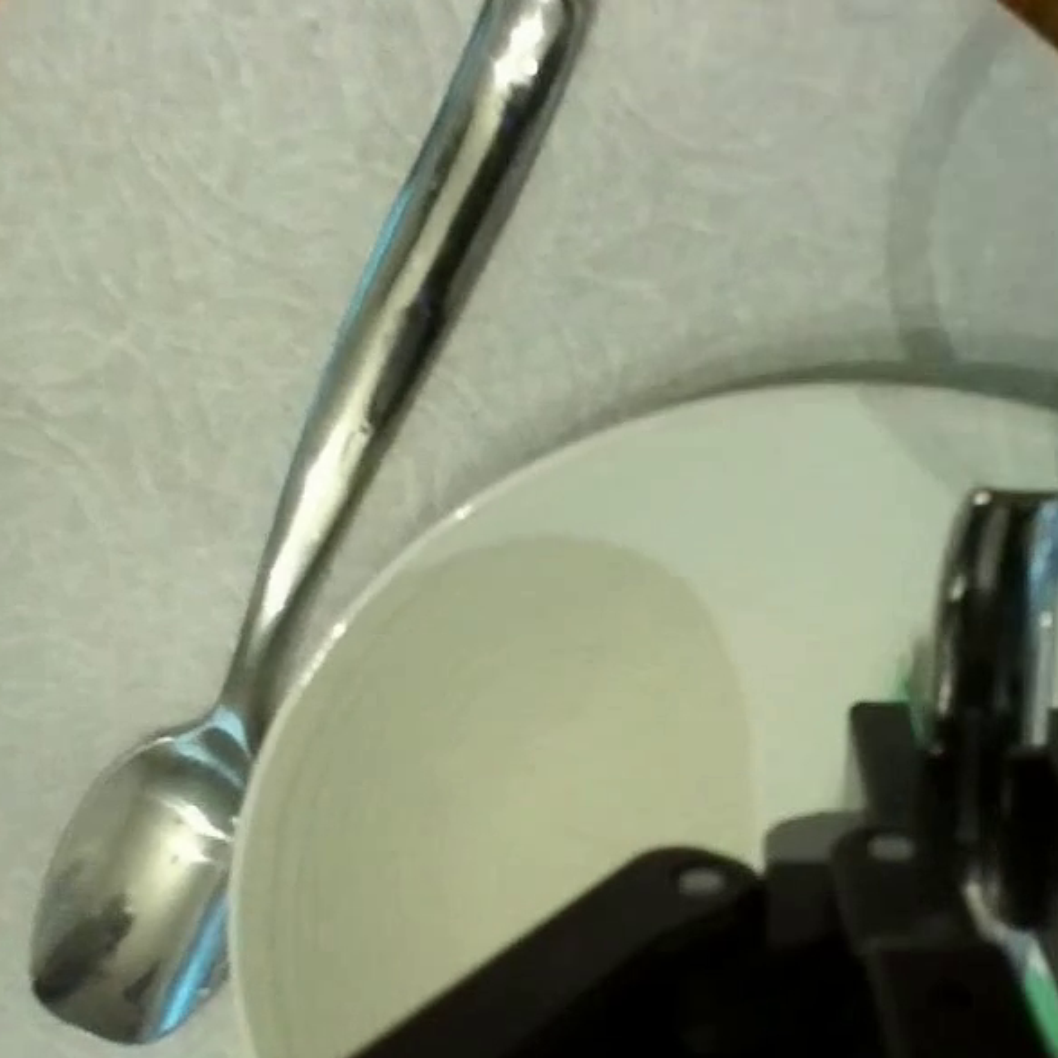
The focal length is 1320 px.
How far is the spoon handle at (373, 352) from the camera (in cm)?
21.8
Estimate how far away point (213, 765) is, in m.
0.249
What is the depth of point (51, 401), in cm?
23.7
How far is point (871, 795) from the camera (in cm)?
14.9
